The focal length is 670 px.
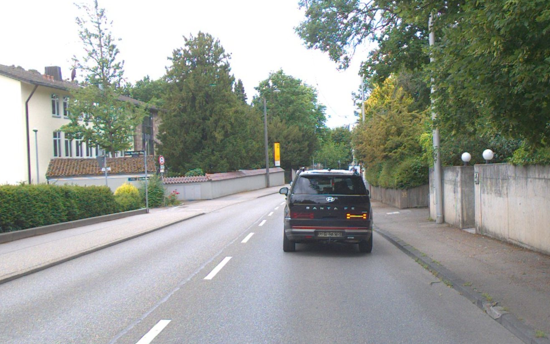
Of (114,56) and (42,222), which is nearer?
(42,222)

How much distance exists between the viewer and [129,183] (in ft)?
144

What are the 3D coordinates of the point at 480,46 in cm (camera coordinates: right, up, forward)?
(227, 132, 732)

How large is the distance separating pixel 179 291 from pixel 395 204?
70.8 feet

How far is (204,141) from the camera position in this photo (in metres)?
61.8

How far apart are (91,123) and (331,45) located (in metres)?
33.8

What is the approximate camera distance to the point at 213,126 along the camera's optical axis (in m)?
58.6

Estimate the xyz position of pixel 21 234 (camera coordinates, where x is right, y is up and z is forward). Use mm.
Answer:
(-7648, -1812, 21003)

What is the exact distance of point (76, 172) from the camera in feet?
148

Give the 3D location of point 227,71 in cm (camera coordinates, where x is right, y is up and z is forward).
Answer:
(-431, 869, 6191)

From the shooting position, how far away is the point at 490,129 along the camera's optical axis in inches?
315

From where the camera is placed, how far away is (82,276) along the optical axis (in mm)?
12785

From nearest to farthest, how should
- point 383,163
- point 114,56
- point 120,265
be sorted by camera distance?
point 120,265 < point 383,163 < point 114,56

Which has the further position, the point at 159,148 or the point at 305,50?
the point at 159,148

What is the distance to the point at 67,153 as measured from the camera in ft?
175

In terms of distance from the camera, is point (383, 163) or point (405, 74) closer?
point (405, 74)

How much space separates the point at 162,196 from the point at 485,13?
123 feet

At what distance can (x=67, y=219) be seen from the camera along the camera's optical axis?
24.9 metres

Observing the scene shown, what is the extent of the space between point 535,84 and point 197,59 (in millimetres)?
55148

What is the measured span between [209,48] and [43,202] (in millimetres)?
40792

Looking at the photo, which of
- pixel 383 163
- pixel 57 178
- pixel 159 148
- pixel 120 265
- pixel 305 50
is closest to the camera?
pixel 120 265

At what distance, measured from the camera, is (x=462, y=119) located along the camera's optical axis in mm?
9866

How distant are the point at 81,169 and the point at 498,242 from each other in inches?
1422
